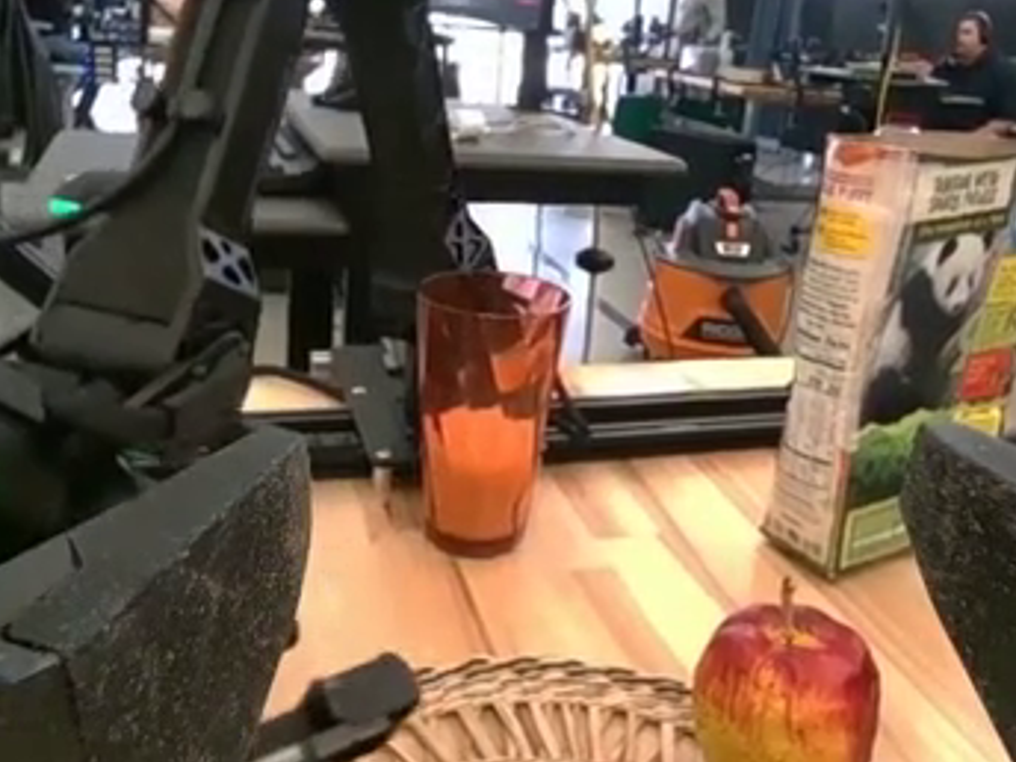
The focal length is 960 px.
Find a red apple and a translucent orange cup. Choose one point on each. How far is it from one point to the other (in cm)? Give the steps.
Red apple: pixel (790, 698), depth ≈ 36.1 cm
Translucent orange cup: pixel (485, 412), depth ≈ 55.1 cm
Difference across the image ≈ 15.0 cm
Depth difference = 55.1 - 36.1 = 19.0 cm
Total distance = √(difference across the image² + depth difference²) = √(15.0² + 19.0²) = 24.2 cm
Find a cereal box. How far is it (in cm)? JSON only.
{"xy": [884, 347], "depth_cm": 54.9}
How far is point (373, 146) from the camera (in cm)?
56.7
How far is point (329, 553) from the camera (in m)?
0.559
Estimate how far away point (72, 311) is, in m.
0.347
